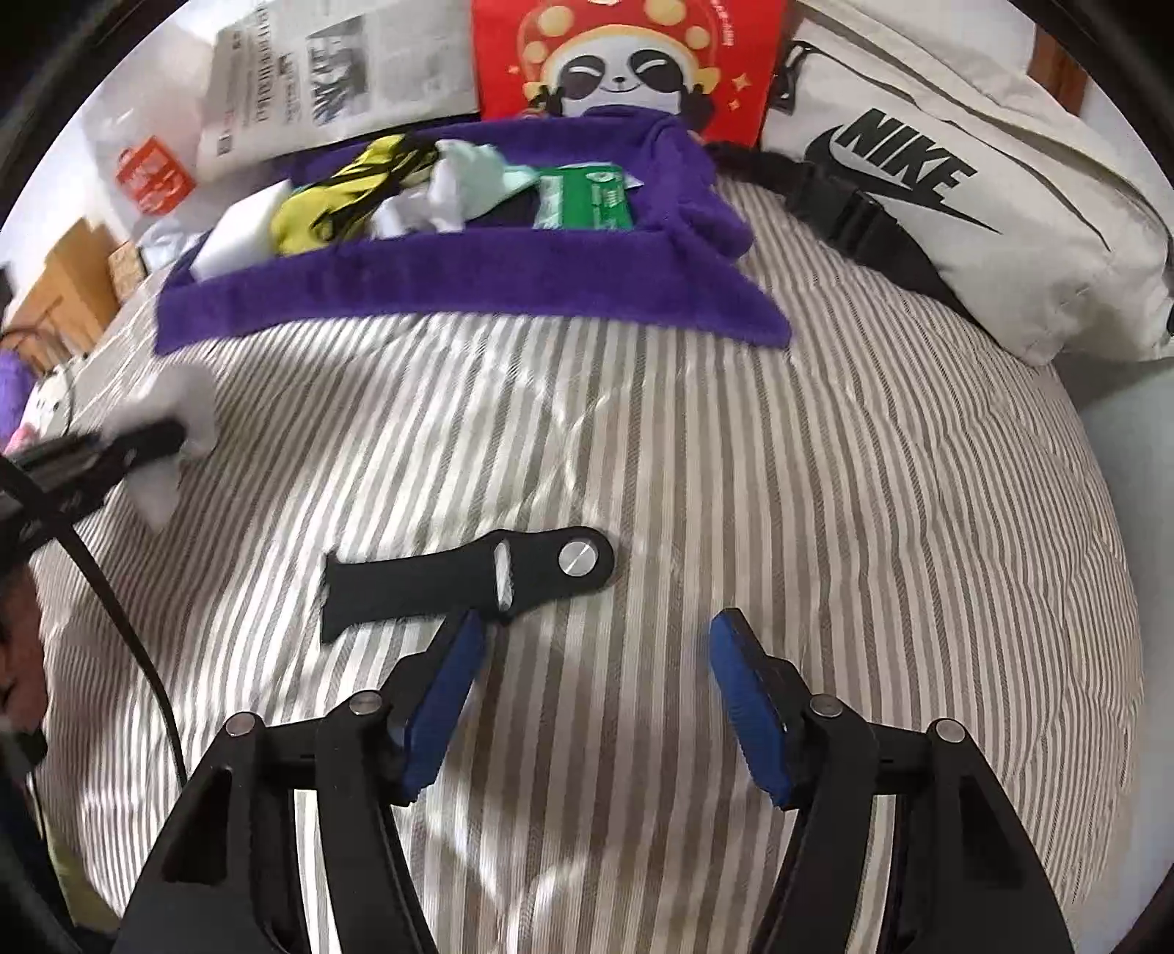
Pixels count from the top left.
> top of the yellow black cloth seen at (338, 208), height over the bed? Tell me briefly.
It reaches 59 millimeters.
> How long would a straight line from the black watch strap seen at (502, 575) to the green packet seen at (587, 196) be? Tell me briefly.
Straight line: 220 millimeters.
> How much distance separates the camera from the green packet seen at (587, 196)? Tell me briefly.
About 219 millimeters.
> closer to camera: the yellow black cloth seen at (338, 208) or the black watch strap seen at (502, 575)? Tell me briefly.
That would be the black watch strap.
